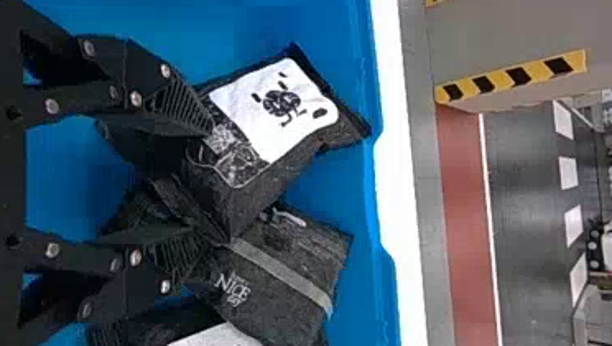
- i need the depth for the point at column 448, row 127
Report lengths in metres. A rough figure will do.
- ~2.48 m
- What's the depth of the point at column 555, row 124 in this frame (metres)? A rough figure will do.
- ~5.59 m
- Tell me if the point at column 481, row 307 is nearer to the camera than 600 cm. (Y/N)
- Y
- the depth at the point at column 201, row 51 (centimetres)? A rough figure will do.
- ~25 cm
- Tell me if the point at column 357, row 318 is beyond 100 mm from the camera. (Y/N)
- Y
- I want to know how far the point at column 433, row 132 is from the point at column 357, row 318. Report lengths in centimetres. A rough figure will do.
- ~214 cm
